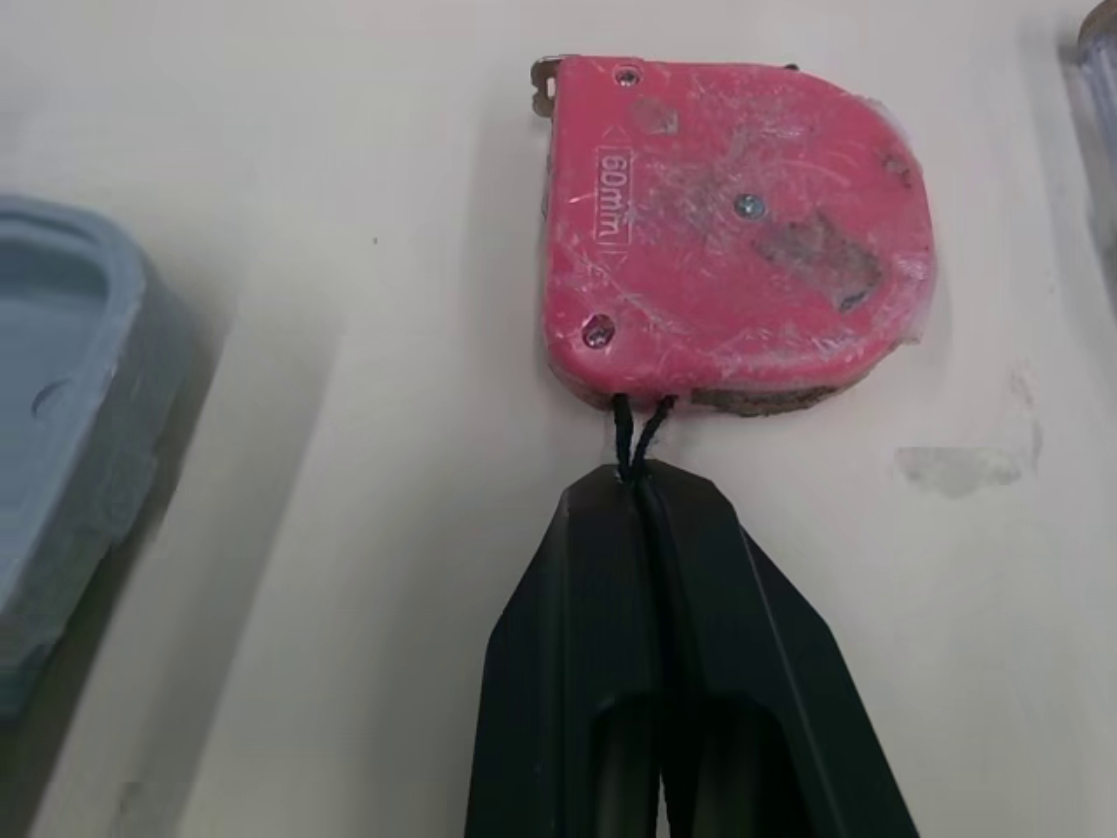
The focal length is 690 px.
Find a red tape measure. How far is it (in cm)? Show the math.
Location: (733, 229)
Edges: (547, 235), (932, 235)
Apparent size = 932 - 547 = 385 px
Real size: about 6.1 cm
Depth = focal length * real size / apparent size = 690 * 6.1 / 385 = 10.9 cm
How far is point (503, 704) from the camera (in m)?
0.058
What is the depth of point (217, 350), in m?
0.108
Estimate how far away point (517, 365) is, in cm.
11.1
